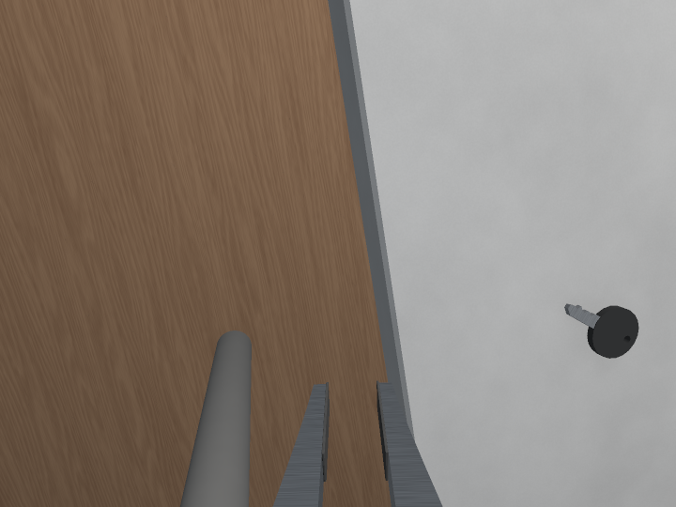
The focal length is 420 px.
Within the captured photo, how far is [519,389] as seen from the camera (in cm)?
20.9

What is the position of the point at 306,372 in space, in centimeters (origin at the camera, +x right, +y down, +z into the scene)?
(-8.7, 32.8, 115.6)

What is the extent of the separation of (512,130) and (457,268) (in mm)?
65

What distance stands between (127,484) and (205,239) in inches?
27.25

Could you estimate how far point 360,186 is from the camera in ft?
0.65

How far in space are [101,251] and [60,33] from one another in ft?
1.58

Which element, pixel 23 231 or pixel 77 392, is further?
pixel 77 392

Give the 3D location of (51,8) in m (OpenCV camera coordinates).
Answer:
(-0.615, -0.525, 0.898)

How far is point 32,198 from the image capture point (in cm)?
95.3

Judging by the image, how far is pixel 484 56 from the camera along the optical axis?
0.579 ft

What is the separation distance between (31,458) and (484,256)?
4.287ft

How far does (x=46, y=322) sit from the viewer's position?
1.00 m

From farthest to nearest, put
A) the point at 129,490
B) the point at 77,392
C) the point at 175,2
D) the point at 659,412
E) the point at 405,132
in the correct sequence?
the point at 129,490
the point at 77,392
the point at 175,2
the point at 659,412
the point at 405,132

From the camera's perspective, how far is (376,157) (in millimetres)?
175

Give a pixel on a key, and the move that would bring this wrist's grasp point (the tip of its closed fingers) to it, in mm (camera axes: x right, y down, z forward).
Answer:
(607, 329), offset (129, -18, 44)

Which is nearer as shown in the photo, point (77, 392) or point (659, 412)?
point (659, 412)

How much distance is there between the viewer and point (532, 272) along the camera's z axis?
0.653 feet

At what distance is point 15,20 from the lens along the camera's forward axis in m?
0.89
